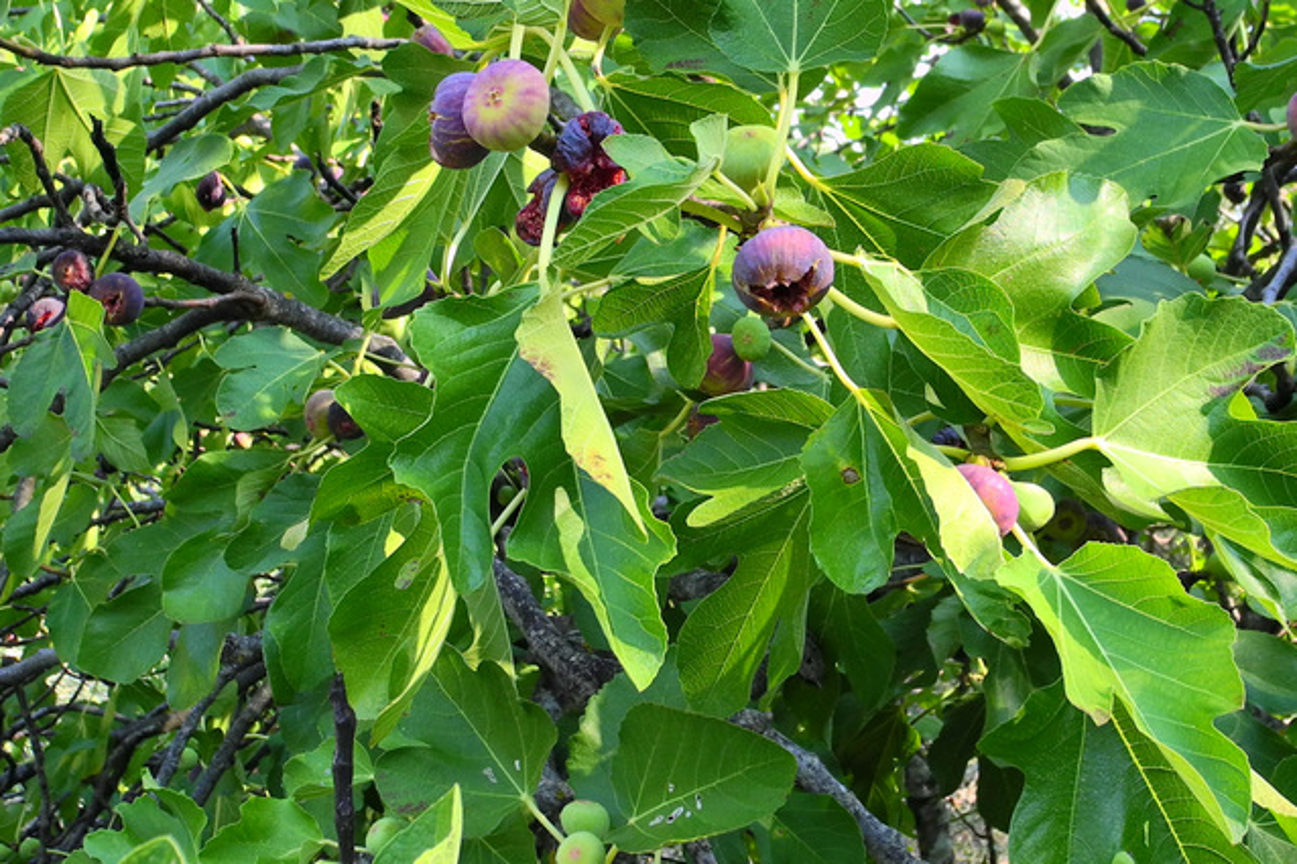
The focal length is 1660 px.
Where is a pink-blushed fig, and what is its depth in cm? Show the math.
Position in the image: (783, 273)
Edge pixels: (732, 285), (832, 259)
Size in pixels = √((832 - 732)² + (285 - 259)²) = 103 px
True size ≈ 4.3 cm
Distance from the camera = focal length · true size / size in pixels = 1660 · 4.3 / 103 = 69.3 cm
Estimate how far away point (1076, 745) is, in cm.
77.4
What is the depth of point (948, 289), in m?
0.713
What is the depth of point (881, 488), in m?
0.713
